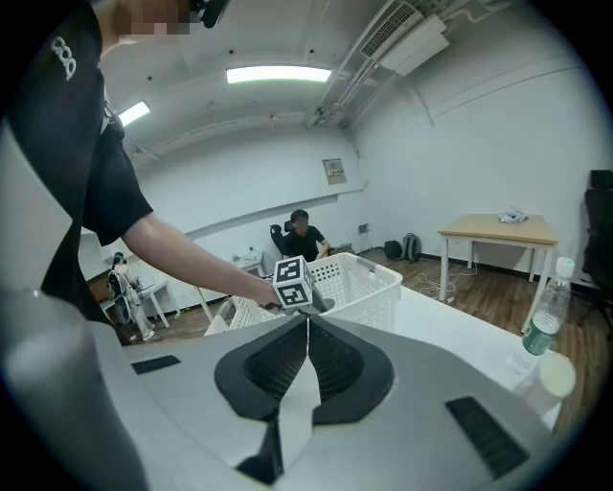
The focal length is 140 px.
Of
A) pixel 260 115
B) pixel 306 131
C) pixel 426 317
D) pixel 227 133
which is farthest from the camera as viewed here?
pixel 306 131

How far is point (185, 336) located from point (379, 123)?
190.65 inches

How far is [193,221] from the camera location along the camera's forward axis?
88.48 inches

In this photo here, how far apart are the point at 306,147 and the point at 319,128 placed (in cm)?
58.7

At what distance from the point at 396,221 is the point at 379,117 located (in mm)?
1989

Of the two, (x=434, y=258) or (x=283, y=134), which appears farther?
(x=283, y=134)

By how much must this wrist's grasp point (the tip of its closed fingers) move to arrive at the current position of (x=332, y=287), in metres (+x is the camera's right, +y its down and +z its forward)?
(0.089, 0.084, 0.348)

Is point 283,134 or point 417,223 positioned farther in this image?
point 283,134

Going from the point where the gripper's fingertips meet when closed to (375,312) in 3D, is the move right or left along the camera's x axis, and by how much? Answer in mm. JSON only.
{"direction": "right", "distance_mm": 122}

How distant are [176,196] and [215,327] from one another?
3133 mm

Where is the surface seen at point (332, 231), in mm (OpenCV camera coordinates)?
(532, -281, 3007)

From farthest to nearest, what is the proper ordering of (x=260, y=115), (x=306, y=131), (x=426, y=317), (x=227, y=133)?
(x=306, y=131), (x=227, y=133), (x=260, y=115), (x=426, y=317)

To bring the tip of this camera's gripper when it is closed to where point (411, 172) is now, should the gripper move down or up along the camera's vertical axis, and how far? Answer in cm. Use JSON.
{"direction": "up", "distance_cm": 123.9}

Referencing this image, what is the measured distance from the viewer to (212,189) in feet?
7.459

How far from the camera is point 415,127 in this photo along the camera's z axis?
1.517 metres

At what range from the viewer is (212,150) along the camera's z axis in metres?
2.159

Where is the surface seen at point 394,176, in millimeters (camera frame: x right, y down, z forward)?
(1571, -1235, 2262)

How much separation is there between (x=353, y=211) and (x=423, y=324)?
3005 millimetres

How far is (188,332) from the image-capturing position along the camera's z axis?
1680 millimetres

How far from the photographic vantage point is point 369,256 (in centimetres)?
301.5

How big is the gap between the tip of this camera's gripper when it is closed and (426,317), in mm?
455

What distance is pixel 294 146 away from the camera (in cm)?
256.9

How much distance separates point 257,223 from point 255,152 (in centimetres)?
136.9

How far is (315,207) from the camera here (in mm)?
2864

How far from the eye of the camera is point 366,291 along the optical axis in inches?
13.76

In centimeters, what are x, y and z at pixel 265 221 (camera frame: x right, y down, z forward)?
(-79.1, -45.4, 266.7)

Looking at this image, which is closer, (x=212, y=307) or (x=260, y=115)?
(x=260, y=115)
